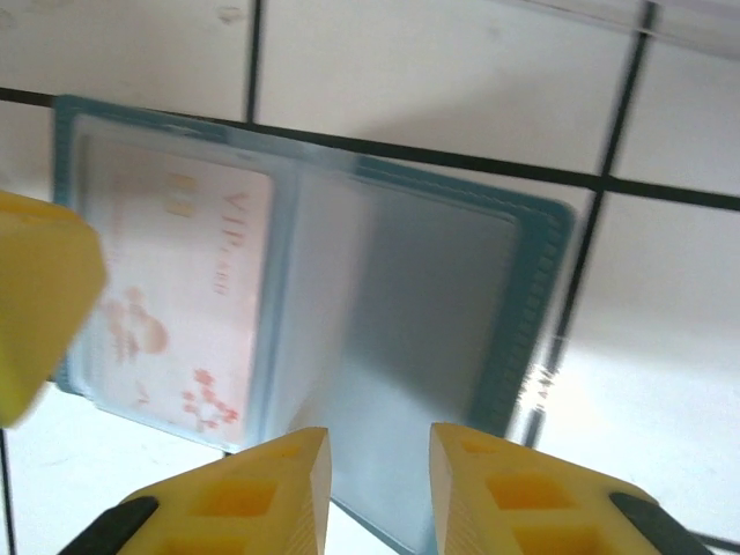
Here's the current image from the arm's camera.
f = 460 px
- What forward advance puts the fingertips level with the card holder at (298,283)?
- 4.7 centimeters.
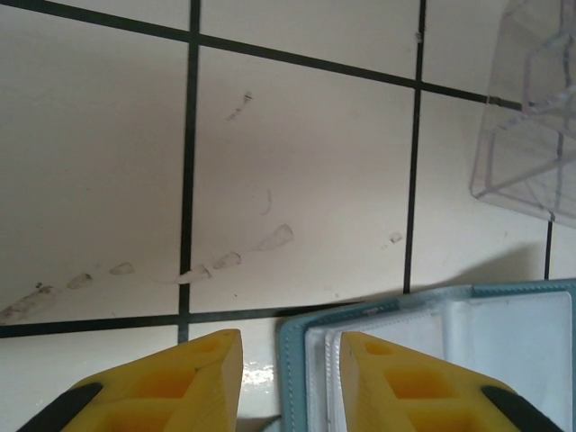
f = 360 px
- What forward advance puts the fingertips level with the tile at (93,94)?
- 5.1 centimeters.
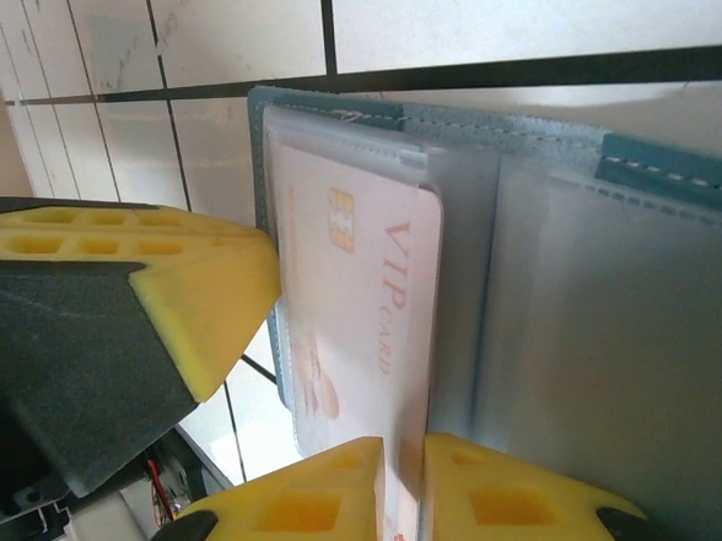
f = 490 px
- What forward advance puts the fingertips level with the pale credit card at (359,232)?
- 1.5 centimeters.
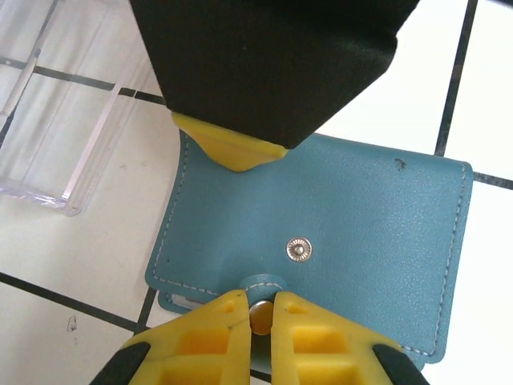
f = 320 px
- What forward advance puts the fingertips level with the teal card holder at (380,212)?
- 2.8 centimeters.
